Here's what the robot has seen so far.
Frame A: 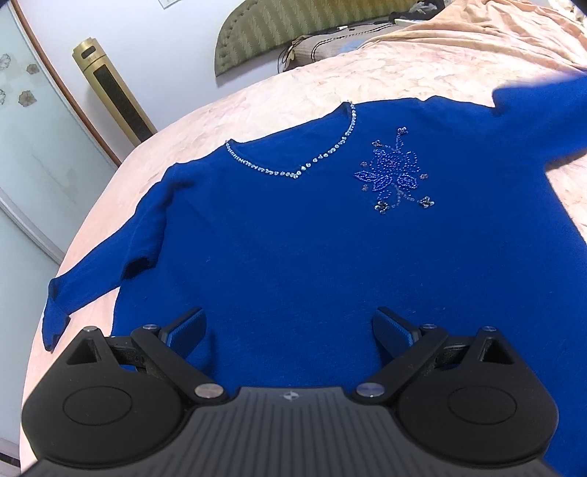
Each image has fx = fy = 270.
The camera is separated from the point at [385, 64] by 41 centimetres.
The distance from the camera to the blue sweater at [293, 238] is 22 centimetres.
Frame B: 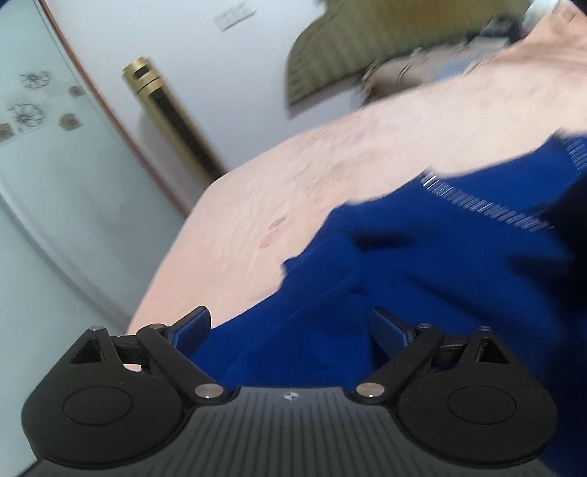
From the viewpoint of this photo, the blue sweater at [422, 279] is 16 centimetres away.
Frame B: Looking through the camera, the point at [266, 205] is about 38 centimetres away.
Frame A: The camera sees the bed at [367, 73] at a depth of 40 centimetres.
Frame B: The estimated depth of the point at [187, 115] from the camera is 97 centimetres.
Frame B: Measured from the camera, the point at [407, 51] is 101 centimetres away.
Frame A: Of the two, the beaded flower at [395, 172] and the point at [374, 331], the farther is the beaded flower at [395, 172].
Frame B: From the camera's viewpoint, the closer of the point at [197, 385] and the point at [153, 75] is the point at [197, 385].
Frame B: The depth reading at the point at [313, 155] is 43 centimetres.
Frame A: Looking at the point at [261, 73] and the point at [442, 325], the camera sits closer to the point at [442, 325].
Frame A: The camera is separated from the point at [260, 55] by 115 centimetres.
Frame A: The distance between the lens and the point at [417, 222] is 18 centimetres.
